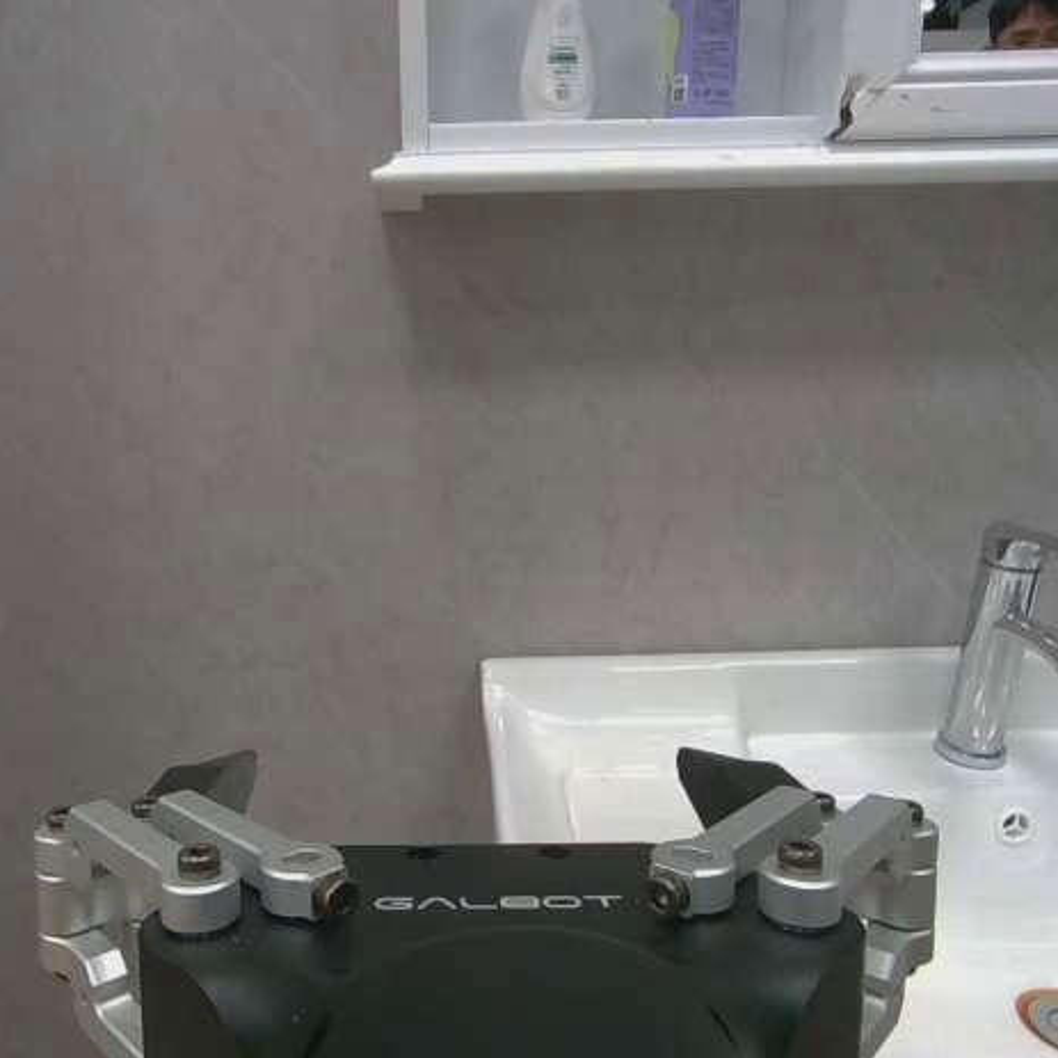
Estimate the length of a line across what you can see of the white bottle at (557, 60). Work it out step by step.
Real size ≈ 4.4 cm
Opposite edges: (524, 60), (592, 60)
Size in the image = 592 − 524 = 68 px
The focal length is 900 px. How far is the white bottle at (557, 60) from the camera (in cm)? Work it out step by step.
Distance = focal length × real size ÷ size in the image = 900 × 4.4 ÷ 68 = 58.2 cm
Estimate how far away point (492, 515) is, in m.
0.750
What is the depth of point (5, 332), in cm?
71.5
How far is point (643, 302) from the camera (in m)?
0.706
